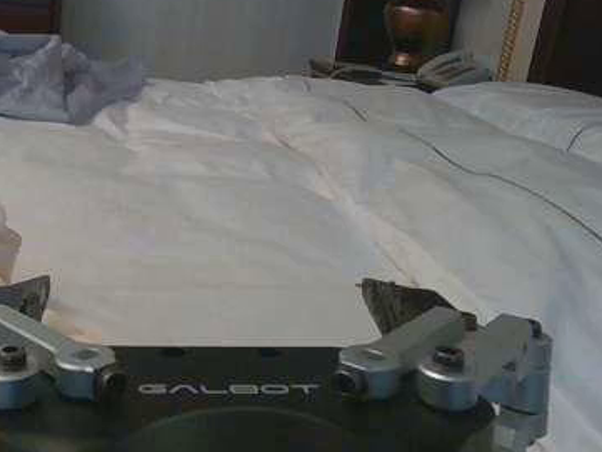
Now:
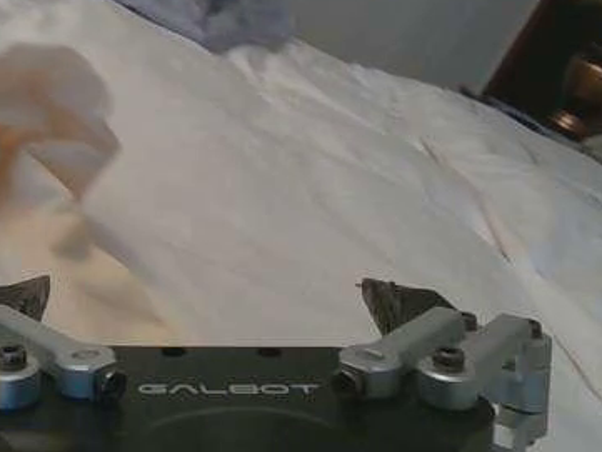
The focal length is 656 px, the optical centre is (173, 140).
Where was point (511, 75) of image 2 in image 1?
[350, 36]
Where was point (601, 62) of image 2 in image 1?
[406, 3]
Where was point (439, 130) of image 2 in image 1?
[280, 117]
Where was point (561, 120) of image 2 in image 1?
[397, 60]
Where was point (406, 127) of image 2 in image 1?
[256, 124]
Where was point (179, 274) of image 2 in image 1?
[91, 303]
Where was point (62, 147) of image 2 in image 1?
out of view
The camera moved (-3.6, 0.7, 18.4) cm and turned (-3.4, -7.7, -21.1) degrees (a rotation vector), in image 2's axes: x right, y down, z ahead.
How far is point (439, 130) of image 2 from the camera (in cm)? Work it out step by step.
Same point in image 1: (280, 117)
Lens distortion: small
Corrected for the turn = (280, 117) rotated by (3.4, 7.7, 21.1) degrees = (380, 135)
Disparity in x = 380 - 439 = -59 px
Pixels from centre = 380 - 173 = 207 px
Depth = (focal length * move right - pixels from centre * move ahead) / disparity = (656 * (-3.6) - 207 * 18.4) / (-59) = (-2361.6 - 3808.8) / (-59) = -6170.4 / (-59) = 104.6 cm
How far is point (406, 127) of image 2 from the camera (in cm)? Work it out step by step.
Same point in image 1: (256, 124)
Lens distortion: small
Corrected for the turn = (256, 124) rotated by (3.4, 7.7, 21.1) degrees = (353, 133)
Disparity in x = 353 - 406 = -53 px
Pixels from centre = 353 - 173 = 180 px
Depth = (focal length * move right - pixels from centre * move ahead) / disparity = (656 * (-3.6) - 180 * 18.4) / (-53) = (-2361.6 - 3312) / (-53) = -5673.6 / (-53) = 107.0 cm
